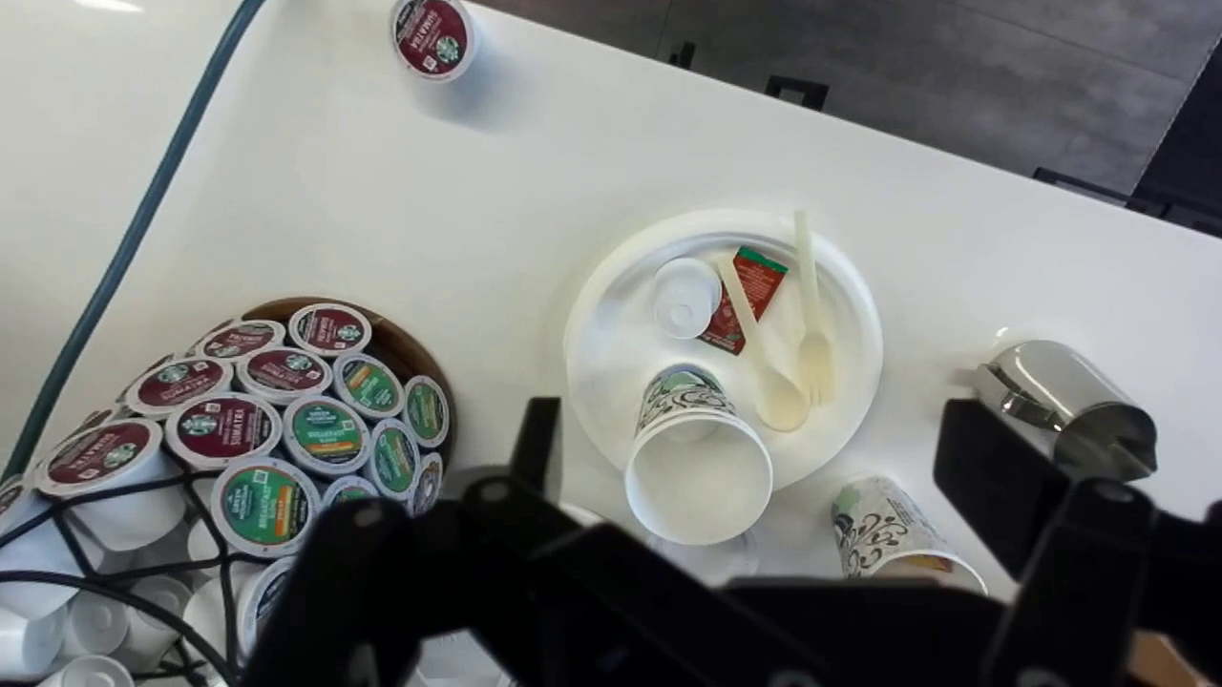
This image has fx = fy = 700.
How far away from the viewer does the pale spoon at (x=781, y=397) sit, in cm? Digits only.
51.4
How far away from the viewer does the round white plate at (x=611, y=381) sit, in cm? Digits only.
51.8
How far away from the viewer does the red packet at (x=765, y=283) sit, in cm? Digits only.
48.2
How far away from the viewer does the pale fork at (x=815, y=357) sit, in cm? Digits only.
50.1
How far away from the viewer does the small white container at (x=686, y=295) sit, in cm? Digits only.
47.7
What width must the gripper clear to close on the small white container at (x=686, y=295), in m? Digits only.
0.046
